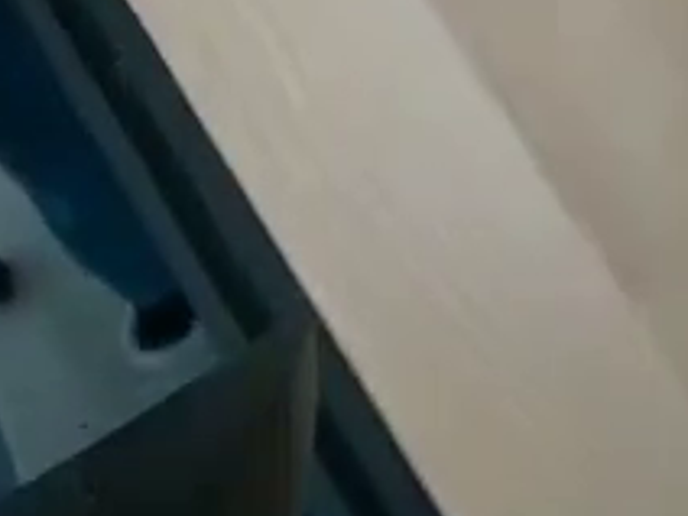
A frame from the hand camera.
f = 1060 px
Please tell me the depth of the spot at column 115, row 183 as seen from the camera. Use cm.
20.0
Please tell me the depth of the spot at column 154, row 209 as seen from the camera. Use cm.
19.6
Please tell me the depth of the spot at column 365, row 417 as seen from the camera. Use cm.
18.1
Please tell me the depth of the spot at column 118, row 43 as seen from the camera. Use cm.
20.0
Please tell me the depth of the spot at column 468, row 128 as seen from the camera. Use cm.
17.3
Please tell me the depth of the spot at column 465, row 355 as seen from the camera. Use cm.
17.4
